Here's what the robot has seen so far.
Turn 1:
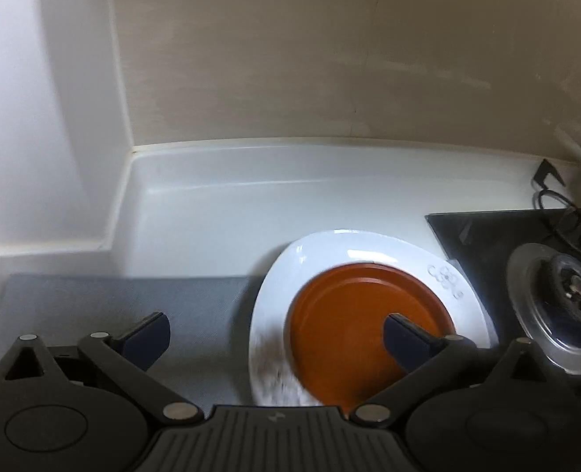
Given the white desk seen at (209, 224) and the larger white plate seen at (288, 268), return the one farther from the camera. white desk
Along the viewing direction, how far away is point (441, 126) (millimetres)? 408
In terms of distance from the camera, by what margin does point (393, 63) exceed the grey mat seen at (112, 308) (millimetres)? 73
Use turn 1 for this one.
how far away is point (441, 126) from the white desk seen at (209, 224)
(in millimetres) 337
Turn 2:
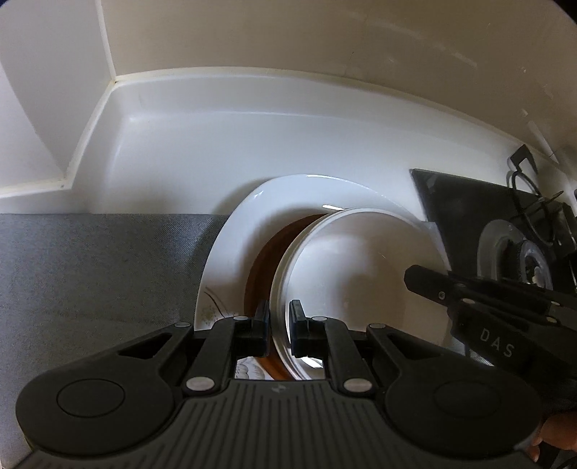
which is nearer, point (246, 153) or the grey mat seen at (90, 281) grey mat seen at (90, 281)
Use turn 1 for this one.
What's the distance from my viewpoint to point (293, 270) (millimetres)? 280
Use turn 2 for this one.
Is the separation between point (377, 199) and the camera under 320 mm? yes
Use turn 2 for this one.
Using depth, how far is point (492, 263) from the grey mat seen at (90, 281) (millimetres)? 432
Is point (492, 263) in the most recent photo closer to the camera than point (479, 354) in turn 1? no
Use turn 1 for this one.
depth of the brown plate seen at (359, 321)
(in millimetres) 268
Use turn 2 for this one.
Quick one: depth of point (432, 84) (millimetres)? 267
